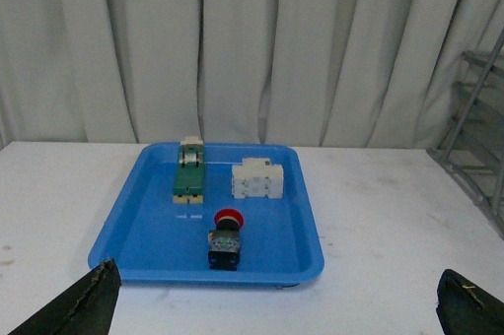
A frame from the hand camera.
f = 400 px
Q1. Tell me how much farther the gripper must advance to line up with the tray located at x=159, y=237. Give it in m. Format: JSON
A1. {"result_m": 0.336}

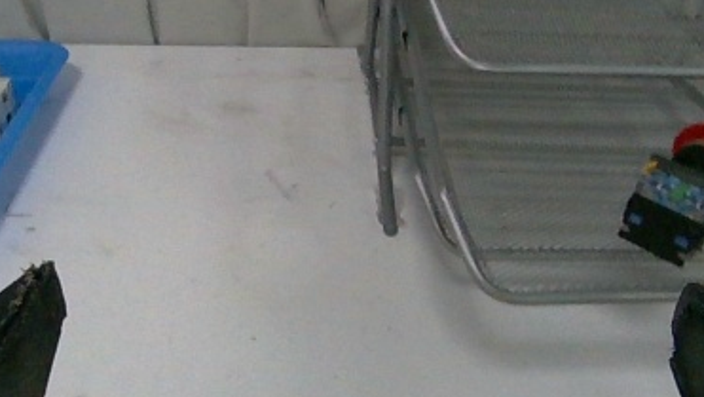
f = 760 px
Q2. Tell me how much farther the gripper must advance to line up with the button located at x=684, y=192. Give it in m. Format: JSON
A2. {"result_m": 0.199}

